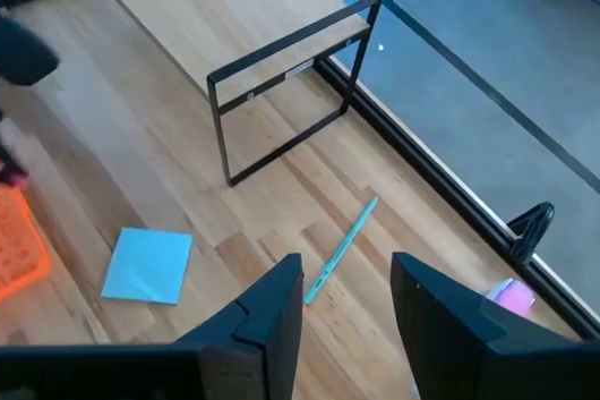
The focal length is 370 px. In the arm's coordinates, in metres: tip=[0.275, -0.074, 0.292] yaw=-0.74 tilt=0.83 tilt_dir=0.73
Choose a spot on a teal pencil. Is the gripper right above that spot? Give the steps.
Teal pencil: pixel (341, 249)
Spot straight below the gripper: (292, 355)
Error right in the picture ≈ 0.054 m
Error up in the picture ≈ 0.119 m
Picture right, in the arm's axes = (cos(yaw), sin(yaw)) = (cos(-0.74), sin(-0.74)) = (0.738, -0.674)
Picture up, in the arm's axes = (-sin(yaw), cos(yaw)) = (0.674, 0.738)
Move = error right × picture right + error up × picture up = 0.054 × (0.738, -0.674) + 0.119 × (0.674, 0.738) = (0.120, 0.051) m
Target = tip + move = (0.275, -0.074) + (0.120, 0.051) = (0.395, -0.023) m
Length of the move = √(0.120² + 0.051²) = 0.130 m
Lined up (within 0.02 m)? 0.130 ≥ 0.02, so no
